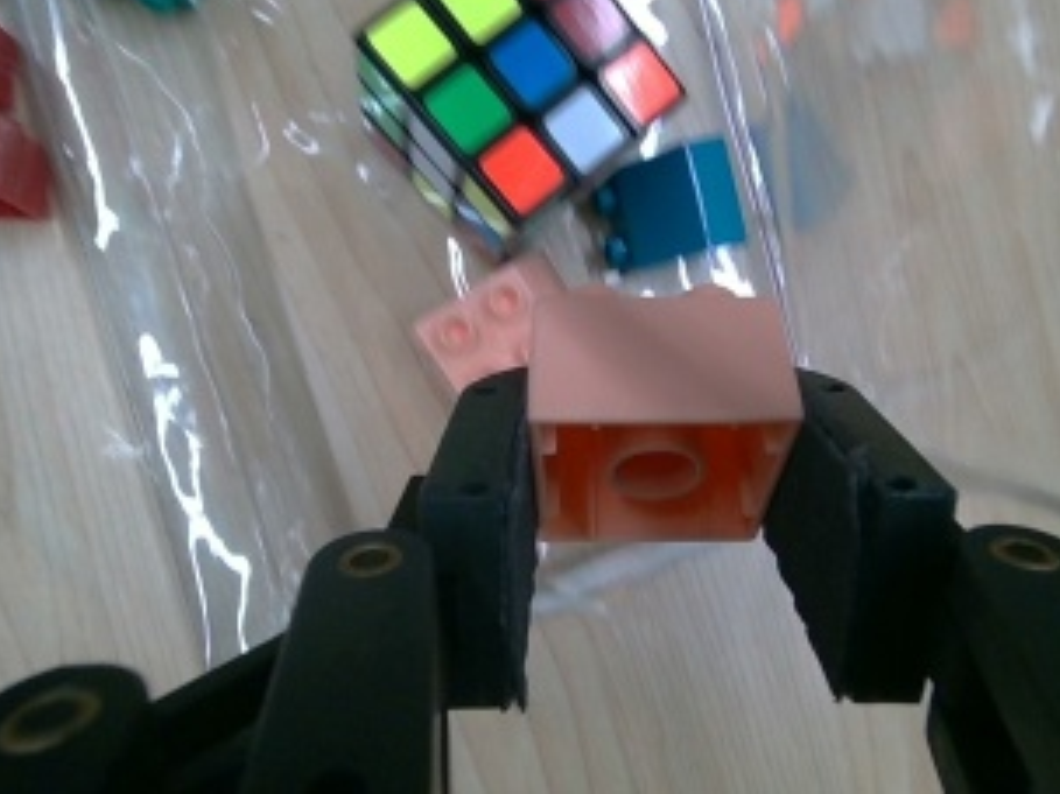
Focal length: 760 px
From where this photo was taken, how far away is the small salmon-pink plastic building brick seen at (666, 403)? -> It's 85 millimetres away.
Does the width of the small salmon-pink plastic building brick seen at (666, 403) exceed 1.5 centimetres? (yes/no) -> Yes.
